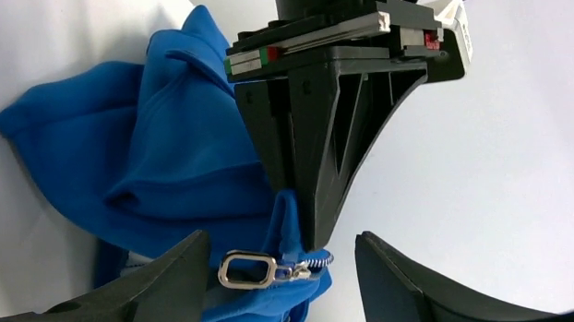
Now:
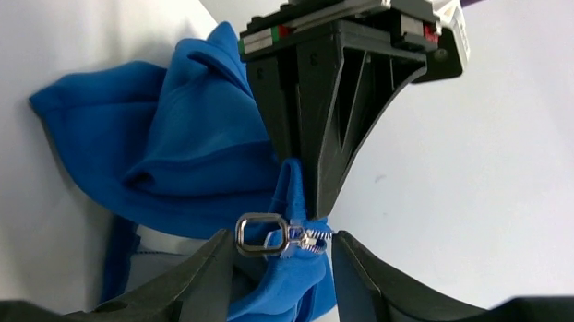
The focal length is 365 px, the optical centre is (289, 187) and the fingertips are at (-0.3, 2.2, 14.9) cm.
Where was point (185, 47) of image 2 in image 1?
[161, 41]
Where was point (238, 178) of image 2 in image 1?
[229, 203]
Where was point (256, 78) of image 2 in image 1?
[245, 102]
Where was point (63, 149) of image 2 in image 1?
[36, 172]
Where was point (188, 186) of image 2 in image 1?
[173, 210]
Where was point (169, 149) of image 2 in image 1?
[152, 166]
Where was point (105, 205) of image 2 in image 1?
[86, 228]
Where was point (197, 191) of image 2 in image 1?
[182, 215]
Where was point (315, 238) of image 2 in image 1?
[310, 268]
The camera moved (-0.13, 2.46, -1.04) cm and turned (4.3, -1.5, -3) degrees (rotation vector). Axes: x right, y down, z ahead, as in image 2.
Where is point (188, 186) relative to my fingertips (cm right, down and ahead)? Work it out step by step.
Same point in image 1: (173, 210)
Lens distortion: small
Corrected for the turn = (173, 210) rotated by (-4.3, 1.5, 3) degrees = (181, 232)
Disparity in y = 232 - 186 = 46 px
Pixels from centre = 232 - 187 = 45 px
Depth = (focal length * move down - pixels from centre * move ahead) / disparity = (365 * 2.46 - 45 * (-1.04)) / 46 = (897.9 - (-46.8)) / 46 = 944.7 / 46 = 20.5 cm
Right of the camera = (x - centre x) * depth / focal length = (188 - 289) * 20.5 / 365 = -5.7 cm
Down from the camera = (y - centre y) * depth / focal length = (186 - 187) * 20.5 / 365 = -0.1 cm
Offset = (right, down, depth) - fingertips = (-5.7, -0.1, 20.5) - (-0.3, 2.2, 14.9) = (-5.4, -2.3, 5.6) cm
Between the fingers? no
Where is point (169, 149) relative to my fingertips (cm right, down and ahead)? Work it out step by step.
Same point in image 1: (152, 166)
Lens distortion: small
Corrected for the turn = (152, 166) rotated by (-4.3, 1.5, 3) degrees = (164, 187)
Disparity in y = 187 - 149 = 38 px
Pixels from centre = 187 - 187 = 0 px
Depth = (focal length * move down - pixels from centre * move ahead) / disparity = (365 * 2.46 - 0 * (-1.04)) / 38 = (897.9 - 0) / 38 = 897.9 / 38 = 23.6 cm
Right of the camera = (x - centre x) * depth / focal length = (169 - 289) * 23.6 / 365 = -7.8 cm
Down from the camera = (y - centre y) * depth / focal length = (149 - 187) * 23.6 / 365 = -2.5 cm
Offset = (right, down, depth) - fingertips = (-7.8, -2.5, 23.6) - (-0.3, 2.2, 14.9) = (-7.5, -4.7, 8.7) cm
Between the fingers? no
